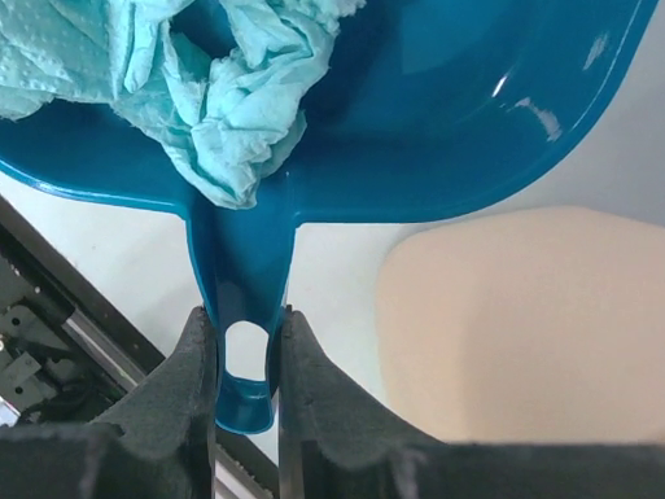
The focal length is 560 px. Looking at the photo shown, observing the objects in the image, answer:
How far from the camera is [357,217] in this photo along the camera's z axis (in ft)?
0.35

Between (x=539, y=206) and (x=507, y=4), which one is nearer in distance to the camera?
(x=507, y=4)

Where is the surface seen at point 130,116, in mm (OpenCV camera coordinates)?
(-37, -25, 100)

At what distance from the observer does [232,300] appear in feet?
0.42

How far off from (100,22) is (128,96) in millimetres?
13

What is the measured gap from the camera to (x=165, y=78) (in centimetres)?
9.6

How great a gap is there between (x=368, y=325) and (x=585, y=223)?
164mm

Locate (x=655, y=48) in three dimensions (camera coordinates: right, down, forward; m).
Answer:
(0.218, -0.137, 0.413)

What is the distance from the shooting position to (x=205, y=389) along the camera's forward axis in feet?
0.30

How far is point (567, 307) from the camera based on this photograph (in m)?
0.29

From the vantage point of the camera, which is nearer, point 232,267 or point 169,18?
point 169,18

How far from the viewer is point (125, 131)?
0.361 feet

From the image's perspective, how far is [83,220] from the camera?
0.38 metres

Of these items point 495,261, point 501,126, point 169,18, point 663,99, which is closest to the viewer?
point 169,18

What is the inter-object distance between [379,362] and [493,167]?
1.148 ft

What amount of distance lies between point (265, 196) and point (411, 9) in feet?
0.15

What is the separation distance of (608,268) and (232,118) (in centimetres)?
27.8

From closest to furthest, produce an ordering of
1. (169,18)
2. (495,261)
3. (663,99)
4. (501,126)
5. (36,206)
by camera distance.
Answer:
1. (169,18)
2. (501,126)
3. (495,261)
4. (36,206)
5. (663,99)

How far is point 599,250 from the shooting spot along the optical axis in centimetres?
34.0

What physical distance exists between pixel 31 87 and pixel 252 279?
6.0 cm

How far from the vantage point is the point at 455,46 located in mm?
112

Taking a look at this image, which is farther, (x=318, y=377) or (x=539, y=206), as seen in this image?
(x=539, y=206)

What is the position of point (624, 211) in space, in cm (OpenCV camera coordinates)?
(21.4, -2.8, 44.6)
